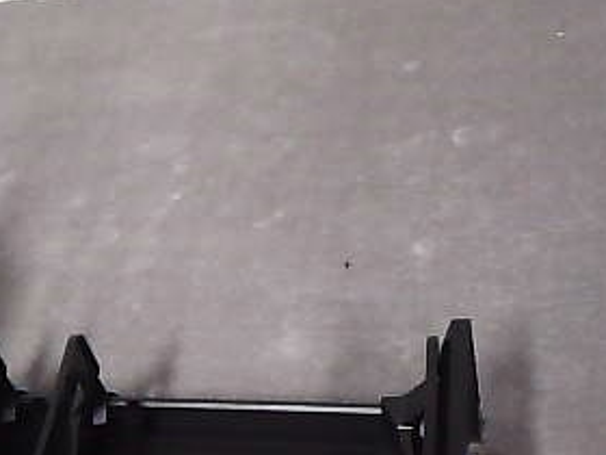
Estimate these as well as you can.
**Question:** Find the real distance, not the image one, between the surface at <115, 395> and the surface at <163, 451>.
A: 0.038 m
B: 0.072 m
**Answer:** A

**Question:** Between the surface at <115, 395> and the surface at <224, 245>, which is at greater depth?
A: the surface at <224, 245>
B: the surface at <115, 395>
**Answer:** A

**Question:** The surface at <163, 451> is it farther from camera than the surface at <91, 109>?
A: Yes
B: No
**Answer:** B

